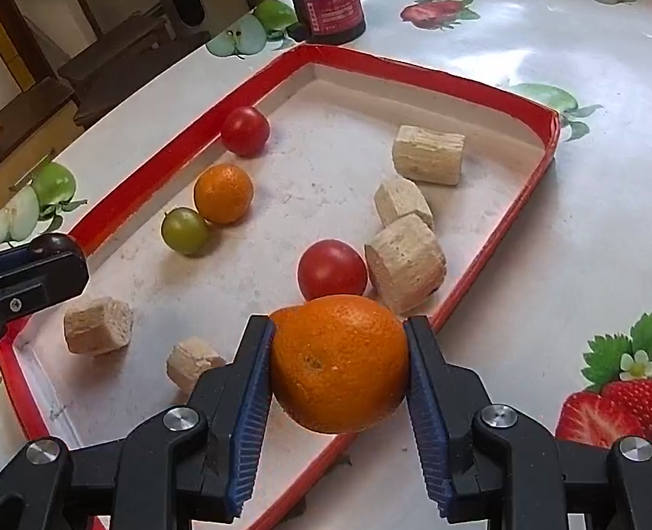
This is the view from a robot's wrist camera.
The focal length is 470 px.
Q: What's the distance between the point at (322, 506) and the large round orange at (340, 364), in cm? Tell me briefly.
A: The distance from the point at (322, 506) to the large round orange at (340, 364) is 10.4 cm.
Q: What's the distance between the point at (338, 357) and the point at (625, 38), in cm? Tell me briefly.
A: The distance from the point at (338, 357) to the point at (625, 38) is 36.7 cm.
Q: What's the distance between the point at (229, 290) and the point at (8, 21), in cm? Tell me briefly.
A: The distance from the point at (229, 290) to the point at (8, 21) is 197.2 cm.
